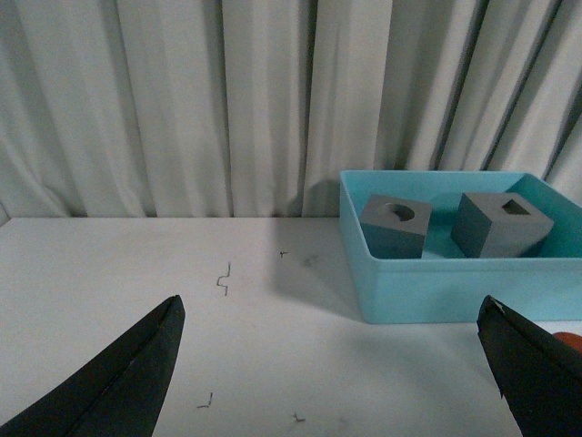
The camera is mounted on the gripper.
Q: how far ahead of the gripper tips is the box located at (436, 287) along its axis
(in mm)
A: 231 mm
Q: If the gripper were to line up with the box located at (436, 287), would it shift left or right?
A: right
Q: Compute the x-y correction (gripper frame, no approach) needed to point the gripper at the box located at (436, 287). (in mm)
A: right 152 mm / down 189 mm
